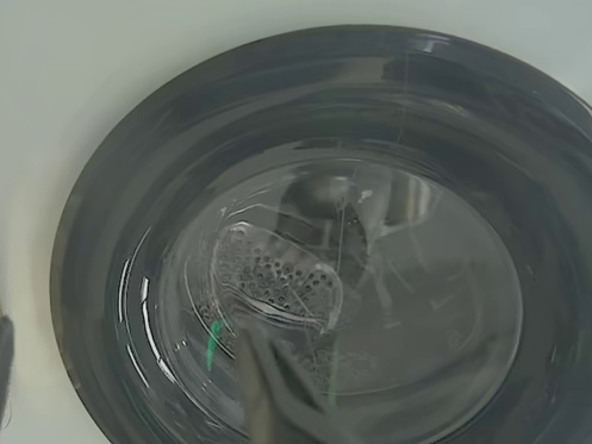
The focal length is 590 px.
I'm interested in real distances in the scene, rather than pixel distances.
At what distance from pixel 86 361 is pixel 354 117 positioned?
12.52 inches

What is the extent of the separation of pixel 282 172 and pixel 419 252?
0.133 meters

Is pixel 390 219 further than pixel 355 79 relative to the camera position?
Yes

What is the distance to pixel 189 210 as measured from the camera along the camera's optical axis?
1.618 feet

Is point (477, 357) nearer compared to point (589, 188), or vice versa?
point (589, 188)

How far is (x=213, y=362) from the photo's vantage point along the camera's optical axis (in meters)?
0.577

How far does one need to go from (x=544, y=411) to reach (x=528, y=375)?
0.099 ft

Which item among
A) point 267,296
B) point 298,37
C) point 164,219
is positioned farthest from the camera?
point 267,296

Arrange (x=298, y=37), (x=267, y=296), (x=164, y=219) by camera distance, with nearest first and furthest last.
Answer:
(x=298, y=37)
(x=164, y=219)
(x=267, y=296)

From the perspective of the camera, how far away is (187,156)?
1.503 ft

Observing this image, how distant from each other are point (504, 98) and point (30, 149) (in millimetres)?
363

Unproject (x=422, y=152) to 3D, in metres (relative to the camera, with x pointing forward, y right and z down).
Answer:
(0.465, 0.086, -0.049)

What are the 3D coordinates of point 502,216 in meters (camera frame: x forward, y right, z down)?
(0.484, 0.144, -0.003)

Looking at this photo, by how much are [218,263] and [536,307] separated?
252 mm

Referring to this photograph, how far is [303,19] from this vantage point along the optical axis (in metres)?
0.438

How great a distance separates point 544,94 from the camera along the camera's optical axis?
0.429m

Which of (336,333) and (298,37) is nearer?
(298,37)

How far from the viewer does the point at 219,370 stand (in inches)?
22.63

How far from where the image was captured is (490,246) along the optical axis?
1.649 ft

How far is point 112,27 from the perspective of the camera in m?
0.443

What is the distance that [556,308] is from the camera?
1.632ft

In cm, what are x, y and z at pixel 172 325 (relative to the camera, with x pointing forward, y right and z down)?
(55.4, -11.7, 10.1)

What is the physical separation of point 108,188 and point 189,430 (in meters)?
0.256
